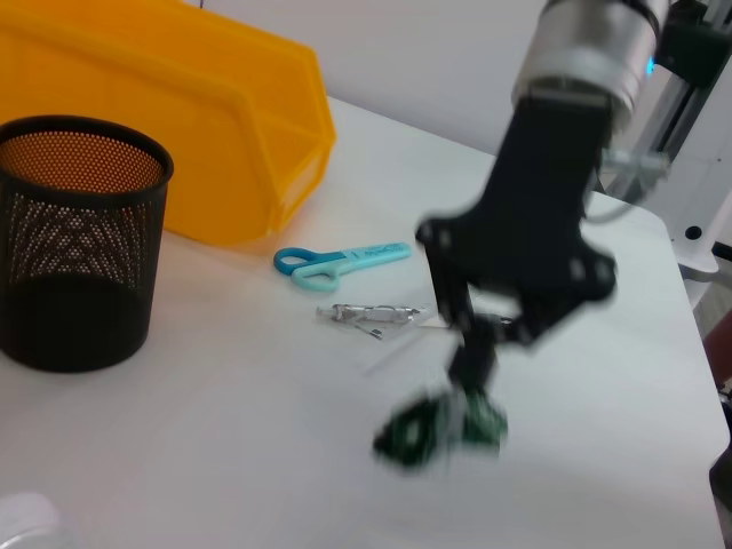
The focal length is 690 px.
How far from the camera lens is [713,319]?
7.852 ft

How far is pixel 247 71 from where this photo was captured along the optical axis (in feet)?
1.729

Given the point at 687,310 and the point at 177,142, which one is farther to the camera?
the point at 687,310

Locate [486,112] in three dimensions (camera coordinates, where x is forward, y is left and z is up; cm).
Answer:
(82.6, -15.1, 19.5)

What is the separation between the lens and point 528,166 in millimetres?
351

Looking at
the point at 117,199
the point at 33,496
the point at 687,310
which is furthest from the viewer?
the point at 687,310

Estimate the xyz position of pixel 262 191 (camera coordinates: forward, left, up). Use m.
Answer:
(0.444, 0.061, 0.055)

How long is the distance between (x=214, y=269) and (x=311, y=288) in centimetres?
6.6

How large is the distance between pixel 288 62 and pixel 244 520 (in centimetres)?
33.9

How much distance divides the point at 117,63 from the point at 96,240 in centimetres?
14.6

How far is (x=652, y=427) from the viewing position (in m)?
0.453

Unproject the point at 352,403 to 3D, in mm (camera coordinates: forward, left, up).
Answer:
(393, 3, -71)

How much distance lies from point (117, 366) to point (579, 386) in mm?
293

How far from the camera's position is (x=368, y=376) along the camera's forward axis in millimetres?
416

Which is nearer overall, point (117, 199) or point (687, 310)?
point (117, 199)

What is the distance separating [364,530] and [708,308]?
8.066 feet

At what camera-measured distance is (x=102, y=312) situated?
13.50 inches

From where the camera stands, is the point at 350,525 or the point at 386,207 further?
the point at 386,207

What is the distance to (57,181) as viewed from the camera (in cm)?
37.1

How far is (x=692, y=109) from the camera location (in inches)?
72.76

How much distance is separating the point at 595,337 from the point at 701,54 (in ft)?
5.096

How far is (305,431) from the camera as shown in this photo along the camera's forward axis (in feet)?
1.196

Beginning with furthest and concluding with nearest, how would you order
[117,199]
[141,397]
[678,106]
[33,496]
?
[678,106] → [141,397] → [117,199] → [33,496]
